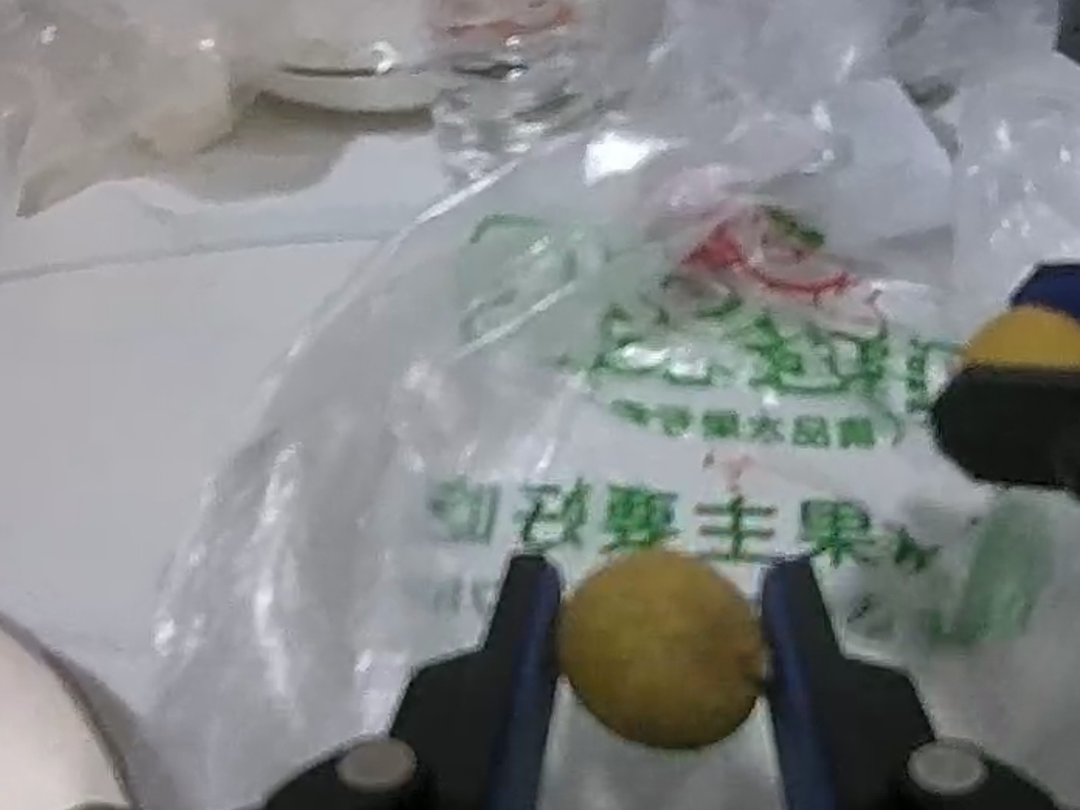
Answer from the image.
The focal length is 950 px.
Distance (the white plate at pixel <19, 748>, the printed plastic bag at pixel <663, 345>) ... 210 mm.
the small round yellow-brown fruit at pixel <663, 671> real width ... 26 mm.
